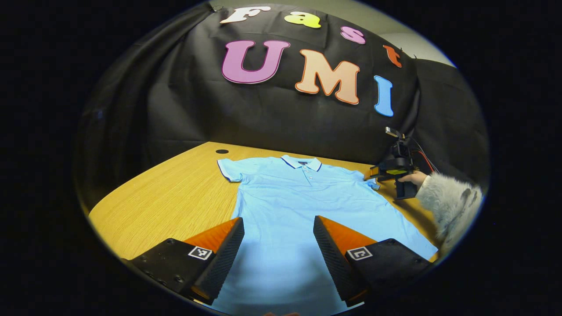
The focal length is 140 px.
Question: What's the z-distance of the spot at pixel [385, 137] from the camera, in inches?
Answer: 24.7 in

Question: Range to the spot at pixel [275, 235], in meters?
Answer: 0.189 m

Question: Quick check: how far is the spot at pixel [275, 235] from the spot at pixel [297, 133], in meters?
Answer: 0.522 m

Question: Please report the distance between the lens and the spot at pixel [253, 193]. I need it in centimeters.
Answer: 29.3 cm

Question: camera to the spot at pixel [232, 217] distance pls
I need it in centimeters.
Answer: 21.0 cm

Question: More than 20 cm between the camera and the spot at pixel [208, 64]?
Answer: Yes

